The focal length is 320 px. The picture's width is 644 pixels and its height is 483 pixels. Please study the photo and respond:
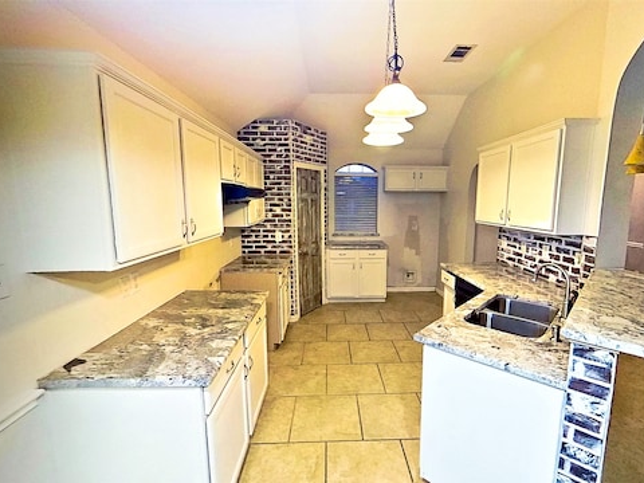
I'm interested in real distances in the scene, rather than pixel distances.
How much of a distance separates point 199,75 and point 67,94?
4.88ft

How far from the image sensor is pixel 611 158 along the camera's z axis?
2142 mm

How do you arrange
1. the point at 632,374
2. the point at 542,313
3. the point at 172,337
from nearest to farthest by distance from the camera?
the point at 172,337
the point at 542,313
the point at 632,374

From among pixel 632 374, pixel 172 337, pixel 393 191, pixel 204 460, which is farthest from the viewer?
pixel 393 191

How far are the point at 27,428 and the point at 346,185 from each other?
199 inches

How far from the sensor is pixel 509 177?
2866 mm

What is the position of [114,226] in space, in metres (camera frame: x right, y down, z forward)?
(-0.88, -0.07, 1.42)

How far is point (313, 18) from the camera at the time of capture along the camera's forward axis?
2.53 m

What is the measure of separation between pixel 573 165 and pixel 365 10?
1918 millimetres

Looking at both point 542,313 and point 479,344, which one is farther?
point 542,313

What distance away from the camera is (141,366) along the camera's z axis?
157 cm

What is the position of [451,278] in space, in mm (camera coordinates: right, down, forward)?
(1399, 397, 3411)

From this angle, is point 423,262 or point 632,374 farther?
point 423,262

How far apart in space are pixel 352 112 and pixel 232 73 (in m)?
2.36

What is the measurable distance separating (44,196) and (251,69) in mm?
2084

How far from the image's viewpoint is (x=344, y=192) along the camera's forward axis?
584 cm

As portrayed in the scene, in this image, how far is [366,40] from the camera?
2.90 m

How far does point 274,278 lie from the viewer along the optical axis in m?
3.58

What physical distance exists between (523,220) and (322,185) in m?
3.20

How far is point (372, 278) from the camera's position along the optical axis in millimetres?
5336

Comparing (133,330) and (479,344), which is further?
(133,330)

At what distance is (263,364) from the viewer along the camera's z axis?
269 cm

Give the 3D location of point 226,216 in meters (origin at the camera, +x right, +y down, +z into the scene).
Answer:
(-1.04, -0.27, 3.59)
